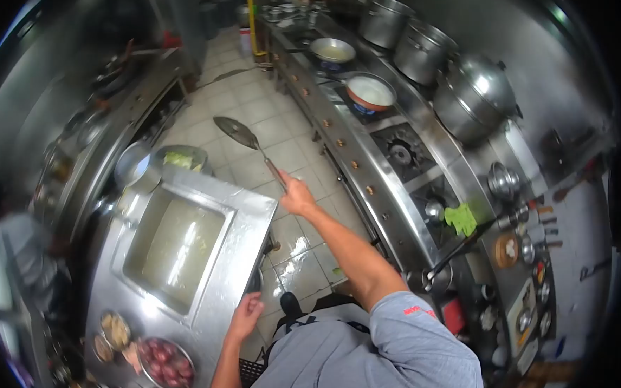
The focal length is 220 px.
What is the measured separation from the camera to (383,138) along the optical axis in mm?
1062

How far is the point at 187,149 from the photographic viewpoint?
3.776 ft

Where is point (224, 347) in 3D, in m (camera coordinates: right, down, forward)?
(-0.215, 0.400, 0.425)

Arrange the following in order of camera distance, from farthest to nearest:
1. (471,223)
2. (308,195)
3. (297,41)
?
(297,41), (471,223), (308,195)

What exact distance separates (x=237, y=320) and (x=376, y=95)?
1.18m

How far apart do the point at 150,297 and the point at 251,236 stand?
47.5cm

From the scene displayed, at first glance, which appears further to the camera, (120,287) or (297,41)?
(297,41)

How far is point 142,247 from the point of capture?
66.0cm

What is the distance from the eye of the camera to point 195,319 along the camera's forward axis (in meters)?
0.55

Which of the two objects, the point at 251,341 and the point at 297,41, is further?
the point at 297,41

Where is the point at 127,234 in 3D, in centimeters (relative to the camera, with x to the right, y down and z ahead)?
(-71.9, 15.9, 61.4)

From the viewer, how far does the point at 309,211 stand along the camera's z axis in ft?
1.65

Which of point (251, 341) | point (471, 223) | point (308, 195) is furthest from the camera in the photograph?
point (251, 341)

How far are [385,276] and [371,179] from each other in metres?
0.78

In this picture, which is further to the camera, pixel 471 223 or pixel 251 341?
pixel 251 341

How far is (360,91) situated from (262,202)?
80.7 cm

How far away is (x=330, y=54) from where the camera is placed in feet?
3.88

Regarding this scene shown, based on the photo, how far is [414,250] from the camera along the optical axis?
0.93 m

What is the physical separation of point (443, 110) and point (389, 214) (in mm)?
609

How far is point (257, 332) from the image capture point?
1.23m

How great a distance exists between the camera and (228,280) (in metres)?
0.62

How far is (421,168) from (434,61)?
1.938ft

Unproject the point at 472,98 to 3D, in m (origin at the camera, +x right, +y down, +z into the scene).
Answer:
(0.734, -0.424, 0.697)
